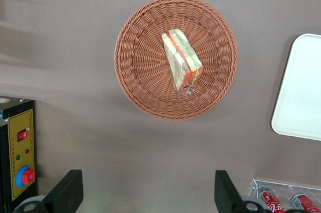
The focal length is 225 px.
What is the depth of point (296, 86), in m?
0.579
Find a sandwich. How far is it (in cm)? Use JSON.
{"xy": [182, 60], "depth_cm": 47.2}
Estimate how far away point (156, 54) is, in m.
0.580
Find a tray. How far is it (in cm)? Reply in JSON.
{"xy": [316, 90], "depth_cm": 57.8}
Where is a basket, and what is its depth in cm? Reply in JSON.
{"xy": [136, 84], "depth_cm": 58.6}
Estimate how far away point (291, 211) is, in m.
0.102
